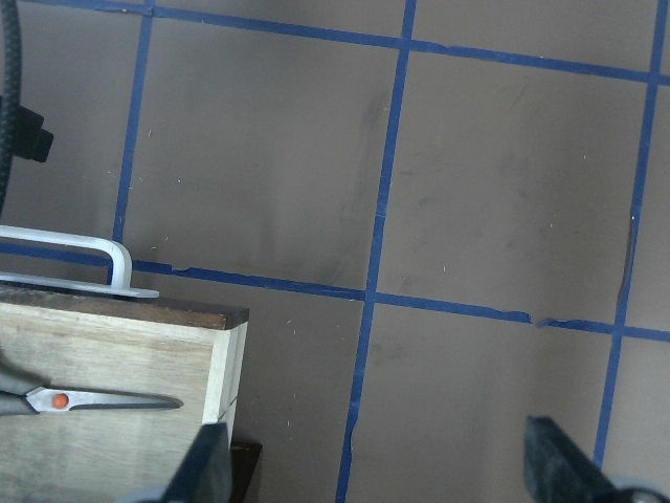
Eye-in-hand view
- gap between jaw tips and the scissors at <26, 395>? Give it in centimeters. Answer in JSON.
- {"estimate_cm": 28.5}
